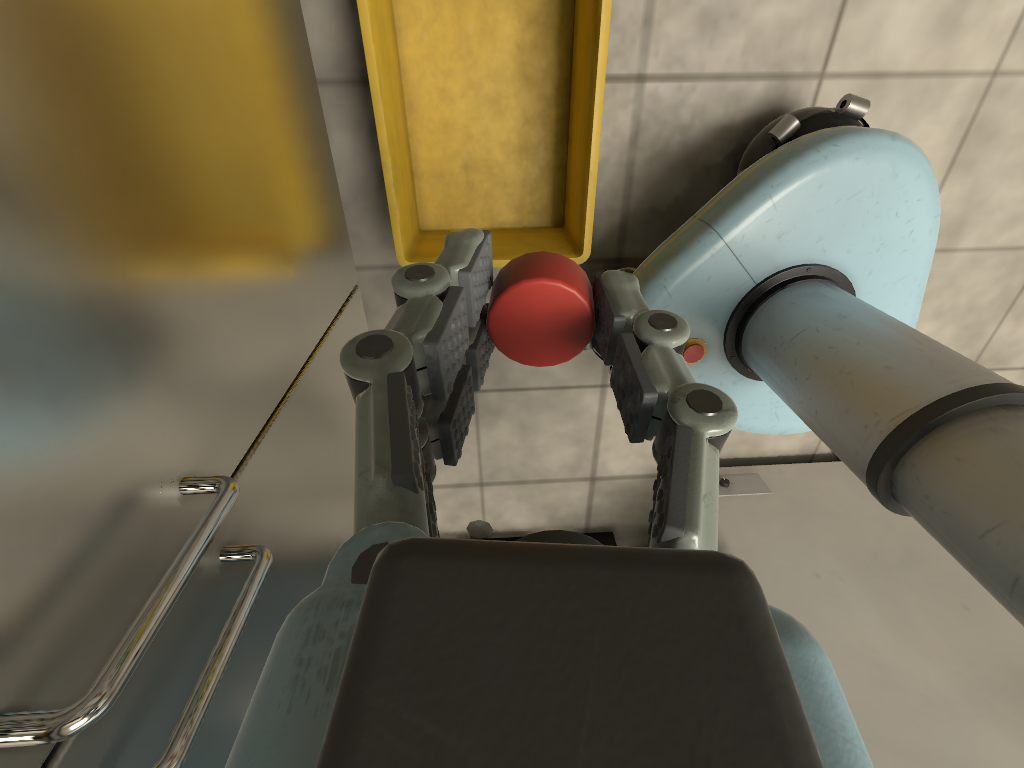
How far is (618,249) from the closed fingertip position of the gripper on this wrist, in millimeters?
797

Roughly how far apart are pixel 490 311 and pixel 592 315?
0.031 m

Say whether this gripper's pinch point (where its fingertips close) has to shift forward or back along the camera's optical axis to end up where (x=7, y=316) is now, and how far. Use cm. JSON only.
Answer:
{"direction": "forward", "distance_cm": 5.4}

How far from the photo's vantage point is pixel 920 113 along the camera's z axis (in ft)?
2.551

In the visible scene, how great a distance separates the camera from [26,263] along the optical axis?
0.679ft

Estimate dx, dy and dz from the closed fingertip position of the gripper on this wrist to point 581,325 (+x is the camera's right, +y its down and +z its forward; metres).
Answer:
(0.012, 0.007, -0.007)

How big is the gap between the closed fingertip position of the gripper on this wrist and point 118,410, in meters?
0.261

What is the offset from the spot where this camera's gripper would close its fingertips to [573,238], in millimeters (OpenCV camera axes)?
(95, -223, 616)

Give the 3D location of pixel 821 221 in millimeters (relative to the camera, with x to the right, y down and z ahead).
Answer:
(421, -221, 609)

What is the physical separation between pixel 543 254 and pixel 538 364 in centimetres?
3.5

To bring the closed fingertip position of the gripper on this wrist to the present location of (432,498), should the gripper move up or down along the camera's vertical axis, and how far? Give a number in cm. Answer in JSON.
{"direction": "down", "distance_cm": 5.1}

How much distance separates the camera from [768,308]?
0.637 meters

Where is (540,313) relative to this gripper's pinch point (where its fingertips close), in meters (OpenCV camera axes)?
(-0.001, 0.003, -0.009)

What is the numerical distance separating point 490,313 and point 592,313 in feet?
0.101

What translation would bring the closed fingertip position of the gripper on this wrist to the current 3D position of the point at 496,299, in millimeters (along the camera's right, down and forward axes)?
(-14, -1, -11)

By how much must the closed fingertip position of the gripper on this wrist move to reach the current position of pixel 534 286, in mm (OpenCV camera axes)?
(-3, -4, -15)

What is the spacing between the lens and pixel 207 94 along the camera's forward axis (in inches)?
13.74

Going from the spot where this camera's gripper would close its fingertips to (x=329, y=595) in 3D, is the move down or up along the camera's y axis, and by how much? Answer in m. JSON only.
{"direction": "down", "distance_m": 0.050}

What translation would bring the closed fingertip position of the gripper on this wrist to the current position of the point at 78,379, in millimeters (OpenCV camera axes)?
(-233, 22, 87)

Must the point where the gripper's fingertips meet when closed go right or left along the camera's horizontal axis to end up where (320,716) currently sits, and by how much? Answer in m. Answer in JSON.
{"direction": "left", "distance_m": 0.029}
